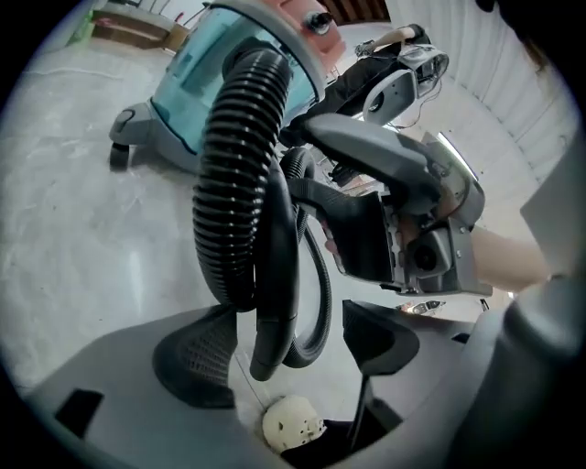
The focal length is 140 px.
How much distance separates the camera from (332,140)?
82mm

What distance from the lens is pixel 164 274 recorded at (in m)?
0.173

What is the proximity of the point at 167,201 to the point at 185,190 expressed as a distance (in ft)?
0.190

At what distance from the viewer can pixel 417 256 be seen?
103 millimetres

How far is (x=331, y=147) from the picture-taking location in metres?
0.085

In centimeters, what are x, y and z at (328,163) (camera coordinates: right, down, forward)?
(84.8, -172.4, 298.2)

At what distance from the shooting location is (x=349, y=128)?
0.251 feet

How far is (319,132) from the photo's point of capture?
0.080 m

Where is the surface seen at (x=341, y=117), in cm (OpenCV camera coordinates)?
(3.5, -8.5, 7.7)

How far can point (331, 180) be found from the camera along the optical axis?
119.05 inches

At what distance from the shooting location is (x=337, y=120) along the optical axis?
7.7cm

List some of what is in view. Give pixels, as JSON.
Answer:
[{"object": "hose", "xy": [233, 182]}]
